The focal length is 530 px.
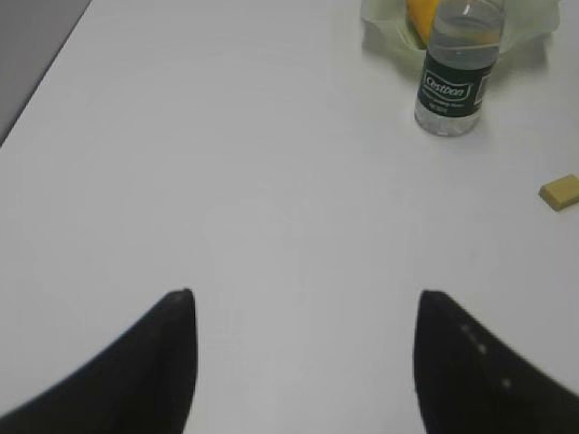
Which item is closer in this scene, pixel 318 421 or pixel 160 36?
pixel 318 421

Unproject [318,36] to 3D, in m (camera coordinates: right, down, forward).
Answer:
(0.033, -0.207, 0.597)

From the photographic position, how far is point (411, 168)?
0.466 metres

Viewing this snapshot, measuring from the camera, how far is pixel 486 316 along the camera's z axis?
37.7cm

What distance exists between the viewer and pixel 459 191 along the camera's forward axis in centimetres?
44.8

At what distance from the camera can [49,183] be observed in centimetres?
46.1

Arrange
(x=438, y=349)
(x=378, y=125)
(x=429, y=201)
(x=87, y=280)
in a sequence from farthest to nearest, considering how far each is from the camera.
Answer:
(x=378, y=125), (x=429, y=201), (x=87, y=280), (x=438, y=349)

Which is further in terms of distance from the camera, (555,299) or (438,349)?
(555,299)

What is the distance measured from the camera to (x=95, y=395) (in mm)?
78

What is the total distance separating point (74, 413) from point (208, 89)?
1.618 ft

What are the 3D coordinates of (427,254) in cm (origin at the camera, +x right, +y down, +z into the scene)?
(10.6, 2.9, 40.9)

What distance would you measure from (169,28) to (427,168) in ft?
1.135

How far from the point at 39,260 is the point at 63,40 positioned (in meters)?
0.299

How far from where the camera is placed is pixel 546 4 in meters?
0.546

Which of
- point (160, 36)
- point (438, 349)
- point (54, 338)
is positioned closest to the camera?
point (438, 349)

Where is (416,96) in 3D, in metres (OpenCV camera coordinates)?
(0.119, -0.113, 0.490)

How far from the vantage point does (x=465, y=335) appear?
0.316 ft

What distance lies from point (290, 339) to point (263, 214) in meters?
0.112

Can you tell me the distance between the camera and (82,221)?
1.428 ft

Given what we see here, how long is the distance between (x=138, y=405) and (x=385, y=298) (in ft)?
1.041

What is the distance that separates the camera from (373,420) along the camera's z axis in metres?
0.335

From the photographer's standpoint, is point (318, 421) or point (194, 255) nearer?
point (318, 421)

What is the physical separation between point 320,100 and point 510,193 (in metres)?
0.199
